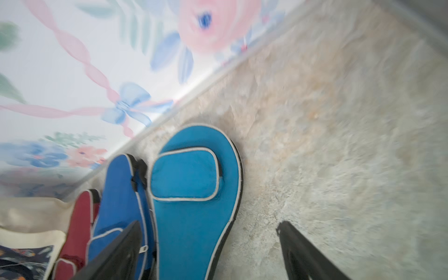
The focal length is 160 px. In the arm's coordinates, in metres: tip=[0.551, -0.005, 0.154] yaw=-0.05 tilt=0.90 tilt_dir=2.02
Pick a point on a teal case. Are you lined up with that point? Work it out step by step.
Teal case: at (194, 194)
Spot straight below the gripper: (270, 209)
Gap right in the picture ≈ -0.101 m
Gap up in the picture ≈ 0.018 m
Picture right, in the arm's axes = (cos(yaw), sin(yaw)) = (cos(-0.05), sin(-0.05)) = (0.999, -0.050)
Picture up, in the arm's axes = (-sin(yaw), cos(yaw)) = (0.050, 0.999)
Move = gap right × picture right + gap up × picture up = -0.101 × (0.999, -0.050) + 0.018 × (0.050, 0.999) = (-0.100, 0.023) m
Goal = tip + move = (0.551, -0.005) + (-0.100, 0.023) = (0.451, 0.018) m
Distance to move = √((-0.100)² + 0.023²) = 0.103 m
Lined up (within 0.02 m)? 0.103 ≥ 0.02, so no
